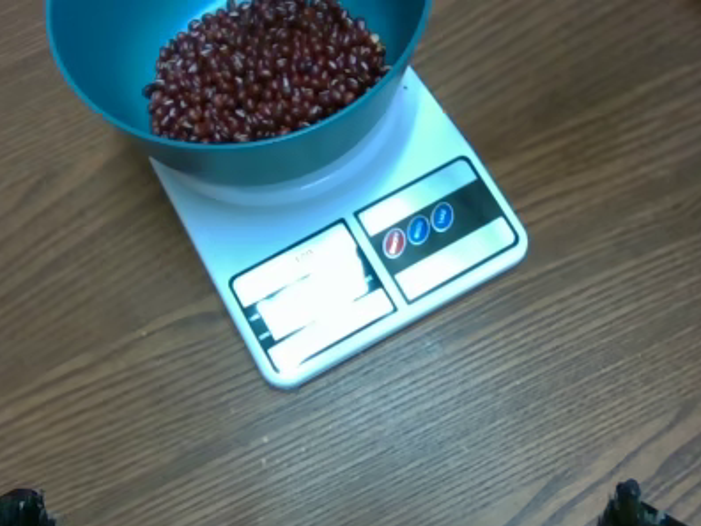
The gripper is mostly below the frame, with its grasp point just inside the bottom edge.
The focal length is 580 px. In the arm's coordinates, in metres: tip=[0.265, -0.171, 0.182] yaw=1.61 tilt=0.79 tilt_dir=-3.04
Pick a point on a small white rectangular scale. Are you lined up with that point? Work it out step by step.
Small white rectangular scale: at (342, 248)
Spot straight below the gripper: (353, 519)
Gap right in the image ≈ -0.005 m
Gap up in the image ≈ 0.130 m
Image right, in the arm's axes = (cos(yaw), sin(yaw)) = (cos(1.61), sin(1.61)) = (-0.039, 0.999)
Image up, in the arm's axes = (-sin(yaw), cos(yaw)) = (-0.999, -0.039)
Move = gap right × image right + gap up × image up = -0.005 × (-0.039, 0.999) + 0.130 × (-0.999, -0.039) = (-0.130, -0.010) m
Goal = tip + move = (0.265, -0.171) + (-0.130, -0.010) = (0.135, -0.181) m
Length of the move = √((-0.130)² + (-0.010)²) = 0.130 m
Lined up (within 0.02 m)? 0.130 ≥ 0.02, so no
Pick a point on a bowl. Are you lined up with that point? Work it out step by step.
Bowl: at (110, 34)
Spot straight below the gripper: (353, 519)
Gap right in the image ≈ -0.117 m
Gap up in the image ≈ 0.224 m
Image right, in the arm's axes = (cos(yaw), sin(yaw)) = (cos(1.61), sin(1.61)) = (-0.039, 0.999)
Image up, in the arm's axes = (-sin(yaw), cos(yaw)) = (-0.999, -0.039)
Move = gap right × image right + gap up × image up = -0.117 × (-0.039, 0.999) + 0.224 × (-0.999, -0.039) = (-0.219, -0.126) m
Goal = tip + move = (0.265, -0.171) + (-0.219, -0.126) = (0.046, -0.297) m
Length of the move = √((-0.219)² + (-0.126)²) = 0.253 m
Lined up (within 0.02 m)? 0.253 ≥ 0.02, so no
